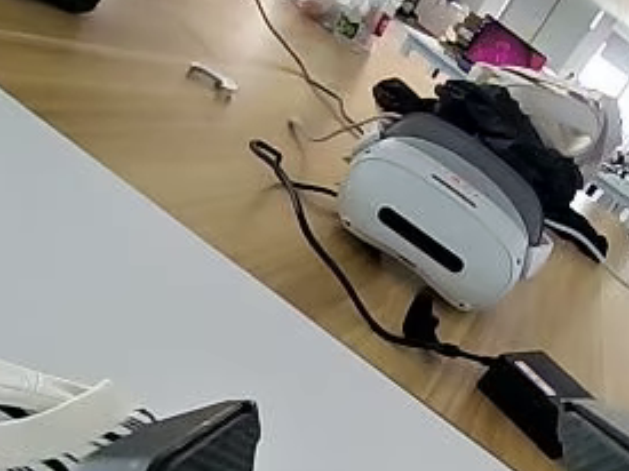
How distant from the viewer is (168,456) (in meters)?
0.078

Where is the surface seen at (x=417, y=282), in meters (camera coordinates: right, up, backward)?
(0.081, -0.036, -0.548)

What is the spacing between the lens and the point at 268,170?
1.950 ft

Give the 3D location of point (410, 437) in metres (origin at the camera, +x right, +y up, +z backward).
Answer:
(0.048, -0.103, -0.343)

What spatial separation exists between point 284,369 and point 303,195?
0.264 metres

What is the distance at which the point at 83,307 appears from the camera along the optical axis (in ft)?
1.015

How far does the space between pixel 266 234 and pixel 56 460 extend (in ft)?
0.906

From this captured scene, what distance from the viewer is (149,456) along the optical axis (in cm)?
7.7

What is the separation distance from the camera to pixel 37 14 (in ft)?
2.027

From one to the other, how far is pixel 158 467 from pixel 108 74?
1.803 feet

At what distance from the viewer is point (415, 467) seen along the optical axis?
321 millimetres

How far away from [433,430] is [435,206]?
20.1cm

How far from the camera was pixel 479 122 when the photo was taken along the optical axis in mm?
1216

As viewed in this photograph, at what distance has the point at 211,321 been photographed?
1.141ft

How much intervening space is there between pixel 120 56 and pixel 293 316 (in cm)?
33.9

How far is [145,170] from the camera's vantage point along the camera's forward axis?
1.545 ft

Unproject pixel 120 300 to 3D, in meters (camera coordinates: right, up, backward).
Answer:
(-0.086, -0.030, -0.326)
